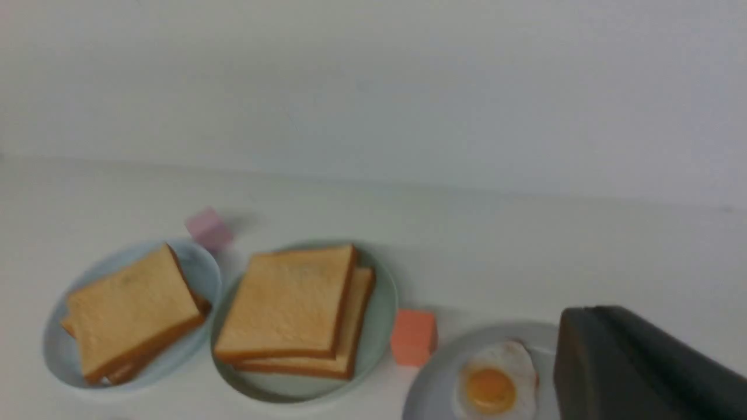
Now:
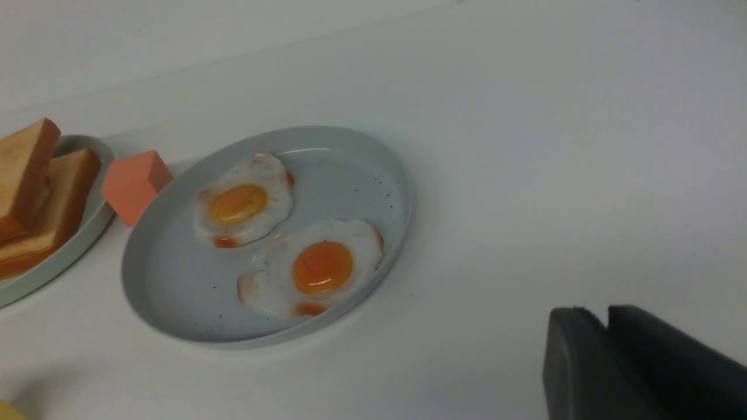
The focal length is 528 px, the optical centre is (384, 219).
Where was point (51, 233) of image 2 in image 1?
[345, 357]
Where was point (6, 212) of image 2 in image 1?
[327, 345]
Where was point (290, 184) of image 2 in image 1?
[536, 388]
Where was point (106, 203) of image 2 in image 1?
[389, 346]
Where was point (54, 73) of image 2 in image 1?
[346, 167]
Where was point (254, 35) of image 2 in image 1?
[518, 185]
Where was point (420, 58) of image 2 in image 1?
[674, 272]
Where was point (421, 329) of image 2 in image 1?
out of view
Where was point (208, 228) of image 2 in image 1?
[463, 406]
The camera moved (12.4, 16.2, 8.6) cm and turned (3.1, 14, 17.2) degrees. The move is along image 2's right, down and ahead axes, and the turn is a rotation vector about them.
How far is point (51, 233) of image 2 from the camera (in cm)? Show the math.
In image 1: (345, 357)
Lens distortion: small
With the camera's turn undone = (345, 357) rotated by (-3.1, -14, -17.2) degrees = (261, 419)
Parallax in x = 261 - 51 = 210 px
Pixels from centre = 261 - 384 = -123 px
Depth = (focal length * move right - pixels from centre * move ahead) / parallax = (528 * 12.4 - (-123) * 8.6) / 210 = (6547.2 - (-1057.8)) / 210 = 7605 / 210 = 36.2 cm
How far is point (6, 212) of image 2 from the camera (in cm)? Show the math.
In image 1: (327, 345)
Lens distortion: small
With the camera's turn undone = (327, 345) rotated by (-3.1, -14, -17.2) degrees = (238, 414)
Parallax in x = 238 - 6 = 232 px
Pixels from centre = 238 - 384 = -146 px
Depth = (focal length * move right - pixels from centre * move ahead) / parallax = (528 * 12.4 - (-146) * 8.6) / 232 = (6547.2 - (-1255.6)) / 232 = 7802.8 / 232 = 33.6 cm
